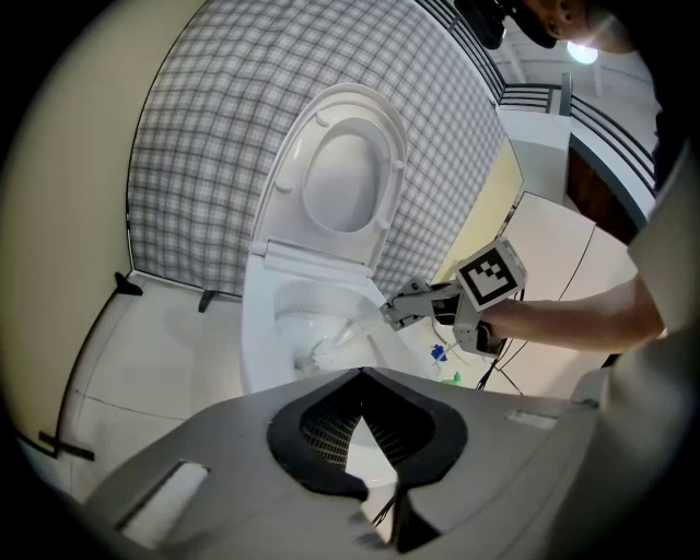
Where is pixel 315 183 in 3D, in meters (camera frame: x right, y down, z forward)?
(-0.100, -0.270, 0.404)

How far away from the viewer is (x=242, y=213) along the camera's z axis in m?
0.553

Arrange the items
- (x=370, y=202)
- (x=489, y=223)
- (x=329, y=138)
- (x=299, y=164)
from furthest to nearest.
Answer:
1. (x=489, y=223)
2. (x=370, y=202)
3. (x=329, y=138)
4. (x=299, y=164)

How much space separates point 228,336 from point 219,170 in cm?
65.9

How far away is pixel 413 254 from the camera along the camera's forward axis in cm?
103.5

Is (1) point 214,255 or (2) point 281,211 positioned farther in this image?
(1) point 214,255

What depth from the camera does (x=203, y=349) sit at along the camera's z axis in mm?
487

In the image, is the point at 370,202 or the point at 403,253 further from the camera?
the point at 403,253

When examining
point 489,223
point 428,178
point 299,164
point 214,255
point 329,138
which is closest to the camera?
point 299,164

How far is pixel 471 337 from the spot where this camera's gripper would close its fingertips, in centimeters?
18.3

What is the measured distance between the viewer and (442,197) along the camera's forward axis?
2.808 ft

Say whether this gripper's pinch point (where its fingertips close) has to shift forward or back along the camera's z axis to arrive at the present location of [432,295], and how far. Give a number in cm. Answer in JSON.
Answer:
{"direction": "forward", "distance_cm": 11.9}

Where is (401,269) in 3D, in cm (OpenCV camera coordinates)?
(32.9, -8.5, 107.0)

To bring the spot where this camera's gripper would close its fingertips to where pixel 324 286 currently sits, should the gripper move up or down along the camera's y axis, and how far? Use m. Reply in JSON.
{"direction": "up", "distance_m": 0.044}

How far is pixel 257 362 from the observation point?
17.4 cm

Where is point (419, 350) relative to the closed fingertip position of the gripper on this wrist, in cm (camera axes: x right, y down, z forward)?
(14.0, 9.8, 22.6)

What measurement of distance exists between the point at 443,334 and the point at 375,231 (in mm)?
1249

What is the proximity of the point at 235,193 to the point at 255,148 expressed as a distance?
0.181m

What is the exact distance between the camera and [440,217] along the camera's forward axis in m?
0.938

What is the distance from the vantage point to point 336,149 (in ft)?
1.260

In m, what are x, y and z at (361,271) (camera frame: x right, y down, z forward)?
(0.028, -0.034, 0.518)

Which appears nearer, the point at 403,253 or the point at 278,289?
the point at 278,289

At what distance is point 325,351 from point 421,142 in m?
0.988

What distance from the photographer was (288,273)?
1.227 ft

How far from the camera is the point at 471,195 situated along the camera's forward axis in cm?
93.4

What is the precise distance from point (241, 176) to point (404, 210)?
76.1 cm

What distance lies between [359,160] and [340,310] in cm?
45.0
